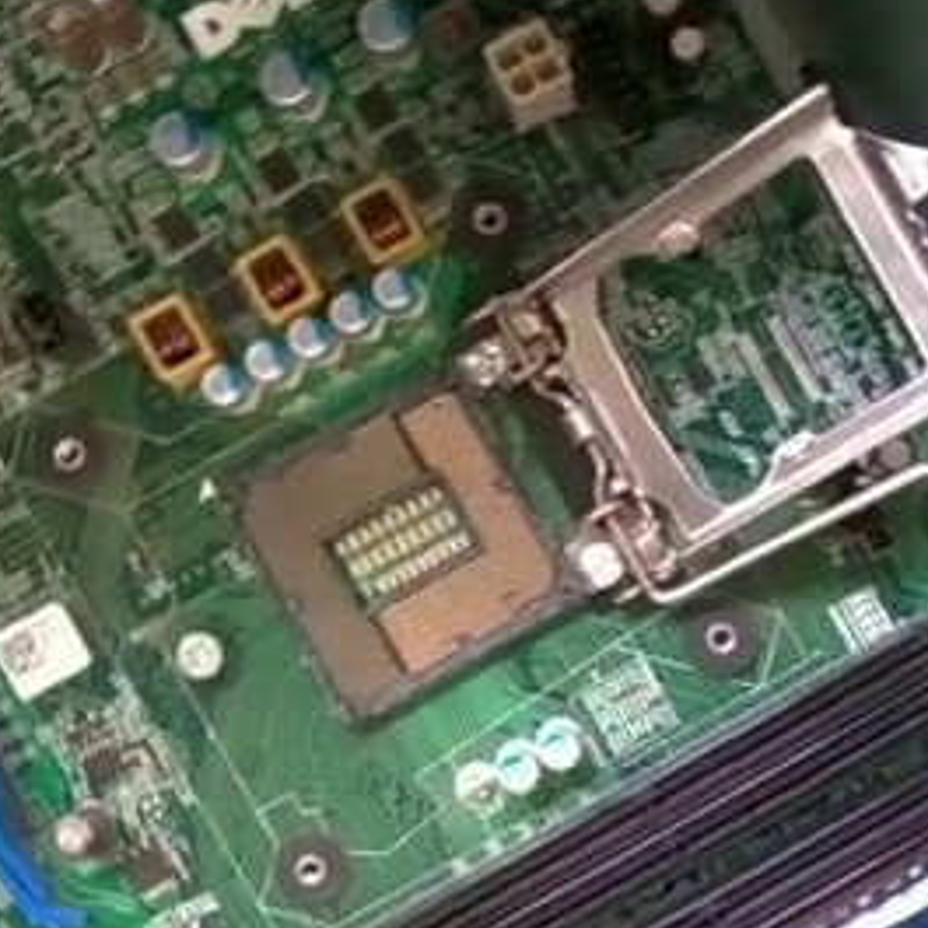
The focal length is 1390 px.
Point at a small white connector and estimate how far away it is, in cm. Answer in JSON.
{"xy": [530, 68], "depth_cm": 20.1}
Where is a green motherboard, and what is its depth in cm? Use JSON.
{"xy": [103, 278], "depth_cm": 21.3}
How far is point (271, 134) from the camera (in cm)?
21.2
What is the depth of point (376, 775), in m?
0.219
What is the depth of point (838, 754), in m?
0.216
